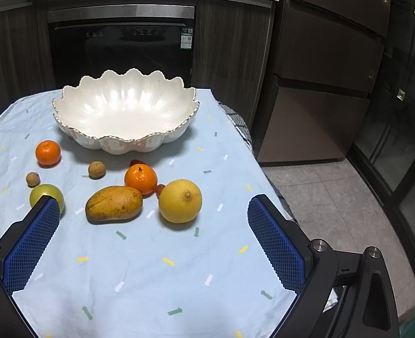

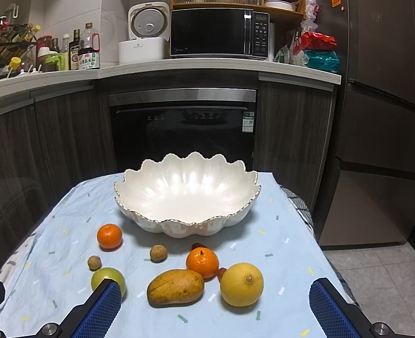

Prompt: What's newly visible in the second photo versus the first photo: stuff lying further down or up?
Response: up

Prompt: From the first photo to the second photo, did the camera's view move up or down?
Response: up

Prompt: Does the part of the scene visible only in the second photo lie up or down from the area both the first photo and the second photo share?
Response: up

